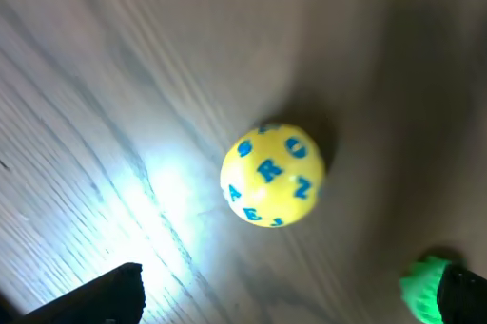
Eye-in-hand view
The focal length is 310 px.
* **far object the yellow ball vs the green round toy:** green round toy
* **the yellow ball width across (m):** 0.06
